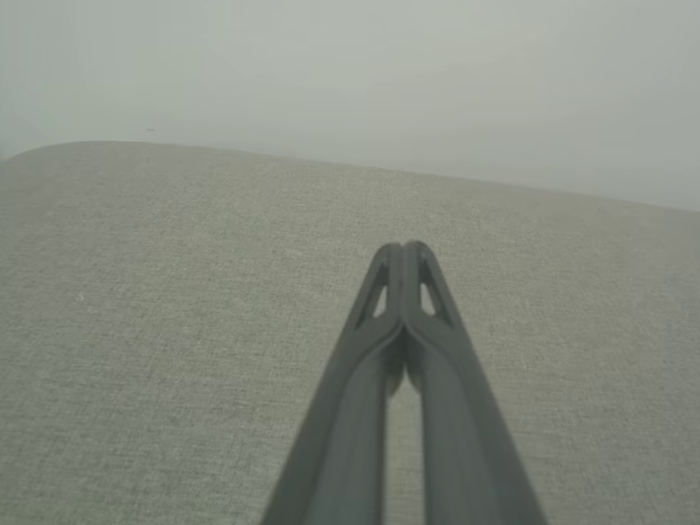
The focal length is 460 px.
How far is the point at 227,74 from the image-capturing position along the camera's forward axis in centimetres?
65.1

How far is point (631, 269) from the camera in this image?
13.25 inches

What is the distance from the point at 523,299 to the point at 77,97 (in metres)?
0.709

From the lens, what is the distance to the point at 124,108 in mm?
705

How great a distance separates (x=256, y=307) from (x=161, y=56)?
523 millimetres

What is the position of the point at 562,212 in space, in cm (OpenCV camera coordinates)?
(20.7, -4.9, 41.5)

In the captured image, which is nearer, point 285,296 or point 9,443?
point 9,443

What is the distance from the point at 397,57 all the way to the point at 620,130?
34.6 centimetres

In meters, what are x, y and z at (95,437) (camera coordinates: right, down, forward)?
(-0.110, 0.076, 0.223)

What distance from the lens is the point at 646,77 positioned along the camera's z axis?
1.821 ft

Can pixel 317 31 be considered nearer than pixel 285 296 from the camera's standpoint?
No

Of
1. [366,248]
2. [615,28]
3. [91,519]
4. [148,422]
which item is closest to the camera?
[91,519]

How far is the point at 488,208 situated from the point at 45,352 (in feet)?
1.099

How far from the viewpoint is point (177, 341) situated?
0.869 feet

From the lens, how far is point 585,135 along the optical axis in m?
0.612

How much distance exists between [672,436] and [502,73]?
51.1cm

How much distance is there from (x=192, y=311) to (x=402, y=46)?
0.472 metres

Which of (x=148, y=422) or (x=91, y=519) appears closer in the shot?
(x=91, y=519)

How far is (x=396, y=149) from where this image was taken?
669mm

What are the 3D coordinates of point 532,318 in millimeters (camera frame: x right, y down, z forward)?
(119, 36, 286)

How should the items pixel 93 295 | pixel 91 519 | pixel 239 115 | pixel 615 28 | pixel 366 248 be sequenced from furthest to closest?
pixel 239 115 > pixel 615 28 > pixel 366 248 > pixel 93 295 > pixel 91 519

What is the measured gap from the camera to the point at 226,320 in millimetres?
276

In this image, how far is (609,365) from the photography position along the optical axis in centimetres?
25.6
